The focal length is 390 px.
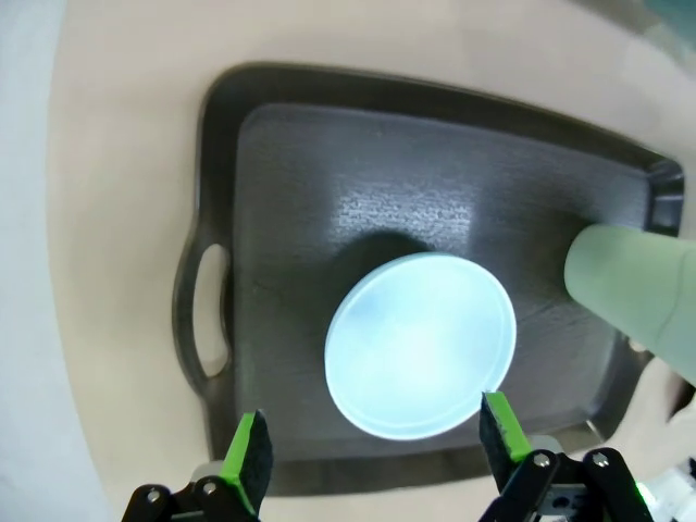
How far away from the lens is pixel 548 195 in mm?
271

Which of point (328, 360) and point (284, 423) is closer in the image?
point (328, 360)

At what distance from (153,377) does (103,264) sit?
0.083 metres

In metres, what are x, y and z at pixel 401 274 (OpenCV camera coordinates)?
(0.035, 0.003, 0.225)

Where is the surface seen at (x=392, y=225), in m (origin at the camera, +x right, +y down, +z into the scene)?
(0.033, -0.028, 0.247)

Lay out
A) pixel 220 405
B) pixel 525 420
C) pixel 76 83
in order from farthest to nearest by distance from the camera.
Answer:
pixel 525 420
pixel 220 405
pixel 76 83

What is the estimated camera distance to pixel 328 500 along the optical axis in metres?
0.310

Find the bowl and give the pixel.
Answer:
[421,344]

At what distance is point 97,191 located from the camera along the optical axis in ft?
0.647

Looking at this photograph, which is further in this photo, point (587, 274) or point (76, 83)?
point (587, 274)

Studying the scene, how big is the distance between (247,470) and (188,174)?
16.5 centimetres

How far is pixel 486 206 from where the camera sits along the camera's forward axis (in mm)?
260

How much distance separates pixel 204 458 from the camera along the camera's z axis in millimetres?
265

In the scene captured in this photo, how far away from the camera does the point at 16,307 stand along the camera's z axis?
0.200 m

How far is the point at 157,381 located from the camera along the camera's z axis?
0.786 feet

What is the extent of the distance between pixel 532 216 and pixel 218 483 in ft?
0.886

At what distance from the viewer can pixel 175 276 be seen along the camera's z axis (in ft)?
0.735

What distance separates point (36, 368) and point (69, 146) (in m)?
0.155
